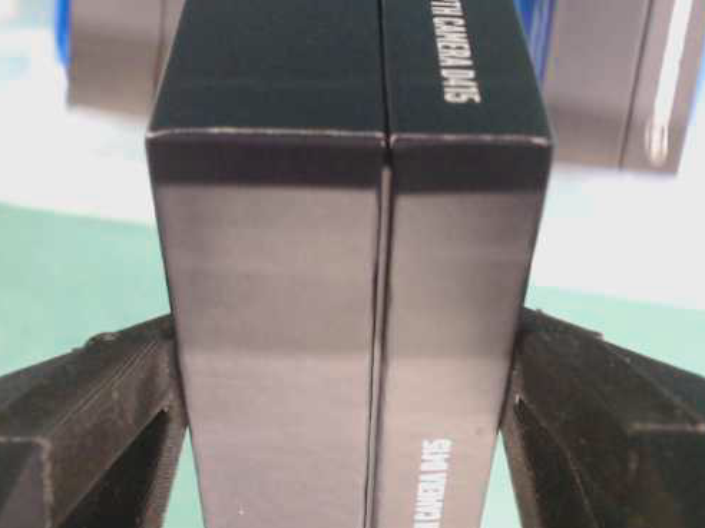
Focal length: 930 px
Prompt: What's the z-distance of the box at (353, 351) from the camera? Measure in mm. Reply in plain English.
Response: Roughly 127 millimeters.

Prompt: Estimate the distance between the camera and the point at (106, 123). Measure in mm. Reply in plain English.
Response: Looks like 324 millimeters.

Prompt: Between the point at (505, 120) and the point at (255, 361), what's closest to the camera? Reply in plain English.
Response: The point at (505, 120) is closer.

